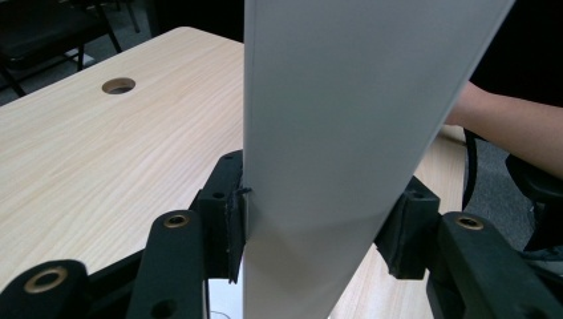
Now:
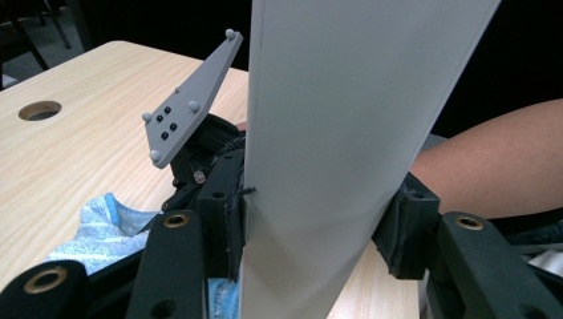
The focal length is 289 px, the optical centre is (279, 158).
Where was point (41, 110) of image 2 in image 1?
[119, 86]
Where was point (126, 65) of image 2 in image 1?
[191, 50]
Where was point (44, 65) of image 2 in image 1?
[118, 48]
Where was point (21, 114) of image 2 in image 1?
[104, 88]
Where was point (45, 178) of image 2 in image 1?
[120, 144]
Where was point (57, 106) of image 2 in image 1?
[132, 83]
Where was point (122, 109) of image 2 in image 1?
[186, 90]
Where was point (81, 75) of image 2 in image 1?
[153, 56]
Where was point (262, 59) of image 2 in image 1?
moved
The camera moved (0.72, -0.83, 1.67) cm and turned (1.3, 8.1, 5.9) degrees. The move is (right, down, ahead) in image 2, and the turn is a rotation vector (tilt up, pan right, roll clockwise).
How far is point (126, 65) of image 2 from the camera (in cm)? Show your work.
Same point in image 1: (191, 50)
Lens distortion: small
With the camera's turn undone = (191, 50) rotated by (-1.3, -8.1, -5.9) degrees = (134, 64)
Shift in x = 134 − 126 = 8 px, too small to triangulate
Depth ≈ 51.3 cm
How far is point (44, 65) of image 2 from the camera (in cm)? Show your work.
Same point in image 1: (118, 48)
Lens distortion: small
With the camera's turn undone = (118, 48) rotated by (-1.3, -8.1, -5.9) degrees = (50, 66)
Shift in x = 50 − 44 = 6 px, too small to triangulate
Depth ≈ 111.0 cm
